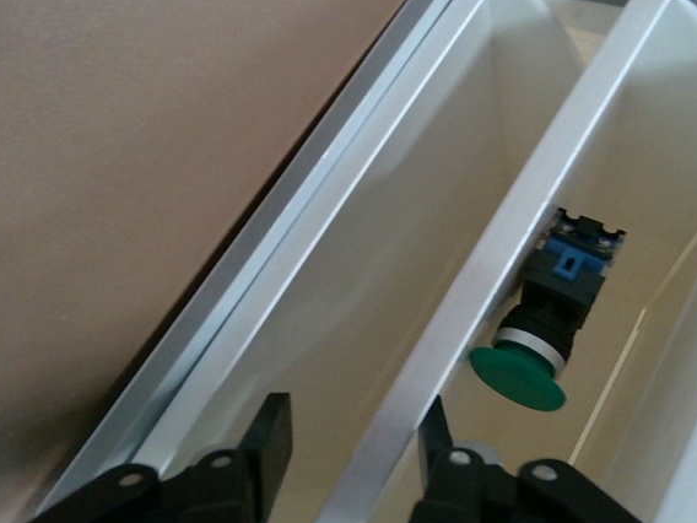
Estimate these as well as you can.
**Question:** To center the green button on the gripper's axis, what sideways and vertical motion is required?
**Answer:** Right 6.1 cm / up 0.9 cm.

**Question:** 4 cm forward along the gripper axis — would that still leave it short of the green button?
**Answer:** No.

